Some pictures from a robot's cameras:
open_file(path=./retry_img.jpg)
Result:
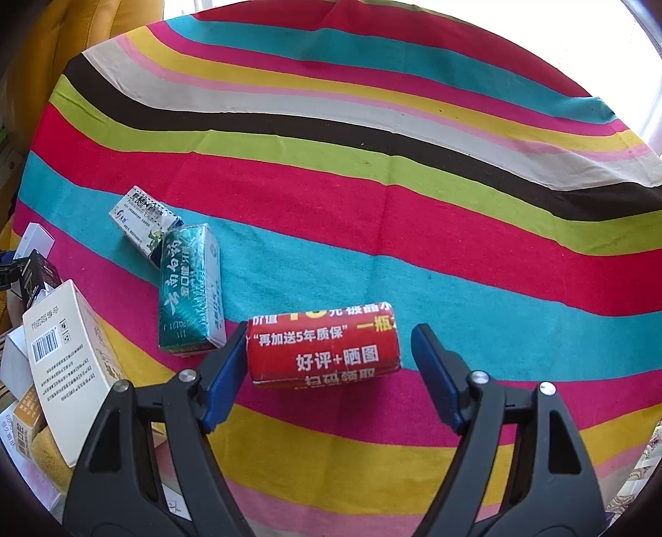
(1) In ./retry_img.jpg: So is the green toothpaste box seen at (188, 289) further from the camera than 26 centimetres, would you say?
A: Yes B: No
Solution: B
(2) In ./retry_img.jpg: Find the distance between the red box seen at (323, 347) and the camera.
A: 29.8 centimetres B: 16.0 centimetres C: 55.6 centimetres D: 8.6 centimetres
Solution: D
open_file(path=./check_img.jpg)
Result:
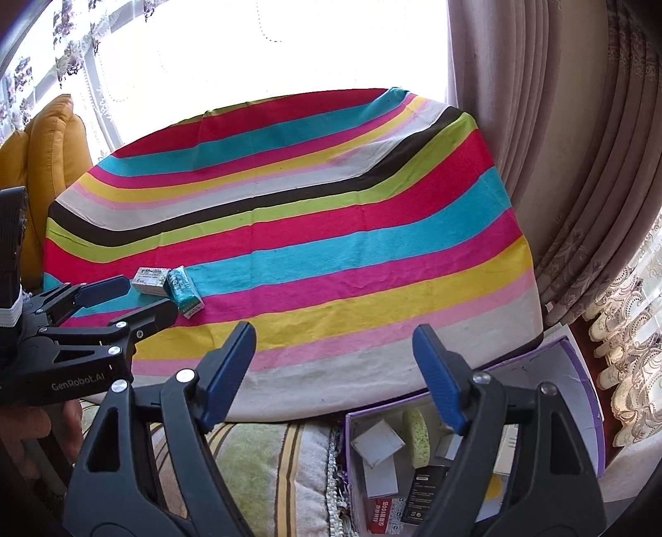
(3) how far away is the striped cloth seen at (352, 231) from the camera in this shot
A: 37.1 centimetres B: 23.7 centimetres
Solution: A
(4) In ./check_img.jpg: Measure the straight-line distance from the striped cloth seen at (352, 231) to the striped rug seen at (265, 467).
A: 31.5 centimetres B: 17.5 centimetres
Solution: A
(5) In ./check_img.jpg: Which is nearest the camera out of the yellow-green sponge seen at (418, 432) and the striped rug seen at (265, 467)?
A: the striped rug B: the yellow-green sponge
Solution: A
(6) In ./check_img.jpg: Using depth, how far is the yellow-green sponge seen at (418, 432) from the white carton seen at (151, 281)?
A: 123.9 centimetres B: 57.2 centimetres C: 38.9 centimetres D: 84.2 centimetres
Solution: C
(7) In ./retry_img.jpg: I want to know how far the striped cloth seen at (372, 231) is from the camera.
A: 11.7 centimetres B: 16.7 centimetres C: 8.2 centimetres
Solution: B
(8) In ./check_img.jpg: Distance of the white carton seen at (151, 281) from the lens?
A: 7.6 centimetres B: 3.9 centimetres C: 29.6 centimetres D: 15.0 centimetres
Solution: C
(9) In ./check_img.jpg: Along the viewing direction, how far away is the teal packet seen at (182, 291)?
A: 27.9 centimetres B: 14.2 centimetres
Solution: A
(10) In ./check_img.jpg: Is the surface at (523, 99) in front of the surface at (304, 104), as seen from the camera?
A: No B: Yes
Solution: B
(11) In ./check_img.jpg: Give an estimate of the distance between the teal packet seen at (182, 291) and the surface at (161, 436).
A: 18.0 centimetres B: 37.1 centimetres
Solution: A
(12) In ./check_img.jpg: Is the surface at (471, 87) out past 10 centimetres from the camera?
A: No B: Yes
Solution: B
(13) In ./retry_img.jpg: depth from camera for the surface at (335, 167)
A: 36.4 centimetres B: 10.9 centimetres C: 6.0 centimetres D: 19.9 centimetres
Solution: D
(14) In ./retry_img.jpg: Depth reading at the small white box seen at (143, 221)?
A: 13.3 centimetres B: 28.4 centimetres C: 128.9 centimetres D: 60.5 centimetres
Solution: A
